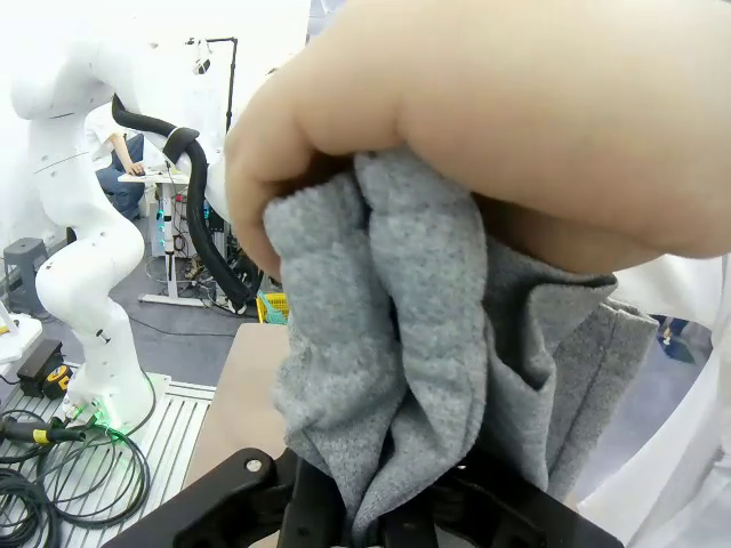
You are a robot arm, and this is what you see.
- How far is the spot at (107, 204) from me, looking through this camera?
- The spot at (107, 204) sits about 63.2 cm away.
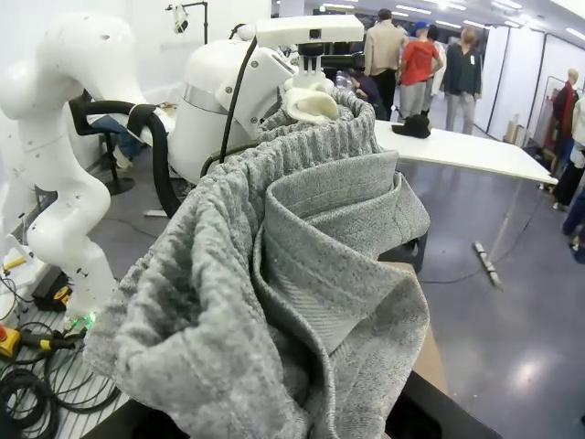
- How far is the spot at (101, 403) from me, looking through this camera?
- The spot at (101, 403) sits about 60.7 cm away.
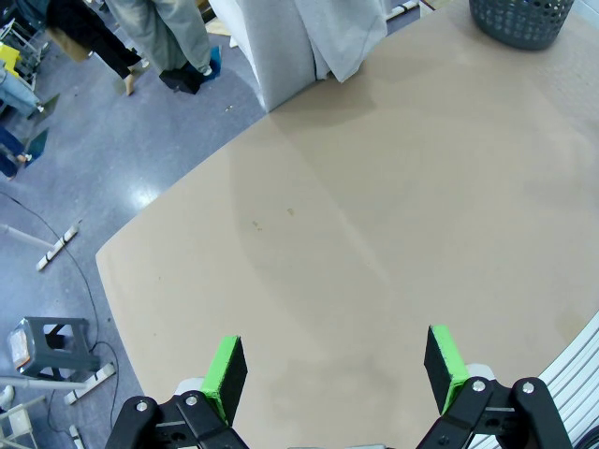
- How far is the spot at (216, 72) from me, looking through this camera?
- The spot at (216, 72) sits about 193.3 cm away.
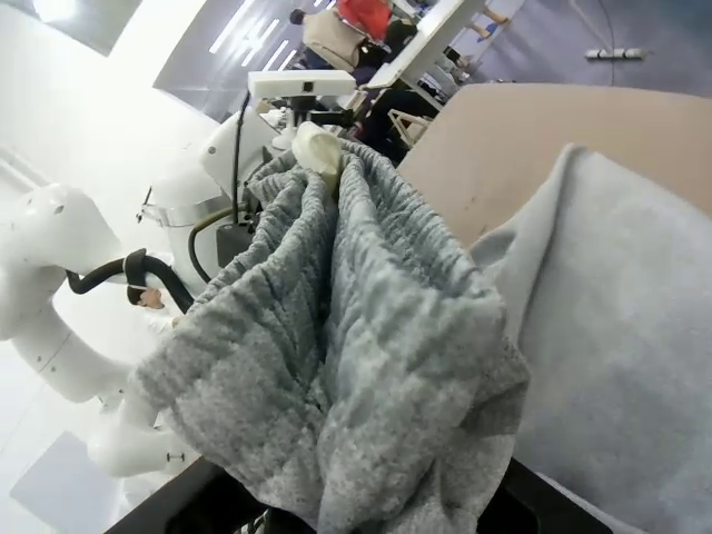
- How far is the spot at (693, 325) from me, looking through this camera?
- The spot at (693, 325) sits about 14.8 cm away.
